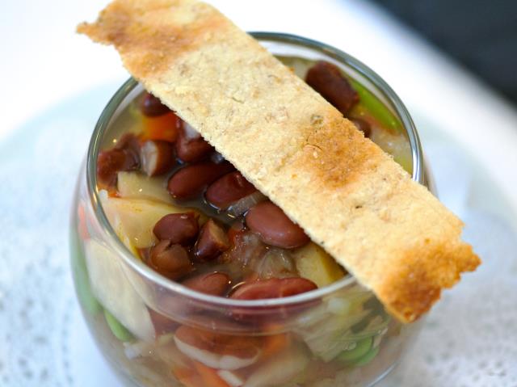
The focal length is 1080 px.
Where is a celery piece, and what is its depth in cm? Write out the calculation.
Position in the image: (376, 107)
Edge pixels: (348, 78), (400, 132)
Size in pixels = √((400 - 348)² + (132 - 78)²) = 75 px
Real size ≈ 1.6 cm
Depth = focal length × real size / size in pixels = 1080 × 1.6 / 75 = 23.0 cm
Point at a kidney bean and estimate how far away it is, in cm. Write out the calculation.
Position in the image: (273, 288)
Edge pixels: (232, 293), (315, 283)
Size in pixels = √((315 - 232)² + (293 - 283)²) = 84 px
Real size ≈ 1.5 cm
Depth = focal length × real size / size in pixels = 1080 × 1.5 / 84 = 19.3 cm
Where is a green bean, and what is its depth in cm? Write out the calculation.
Position in the image: (82, 276)
Edge pixels: (72, 230), (91, 313)
Size in pixels = √((91 - 72)² + (313 - 230)²) = 85 px
Real size ≈ 1.8 cm
Depth = focal length × real size / size in pixels = 1080 × 1.8 / 85 = 22.9 cm
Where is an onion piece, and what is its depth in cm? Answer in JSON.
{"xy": [245, 204], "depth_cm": 21.7}
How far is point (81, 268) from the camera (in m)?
0.223
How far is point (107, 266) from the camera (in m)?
0.211
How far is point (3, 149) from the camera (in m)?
0.272
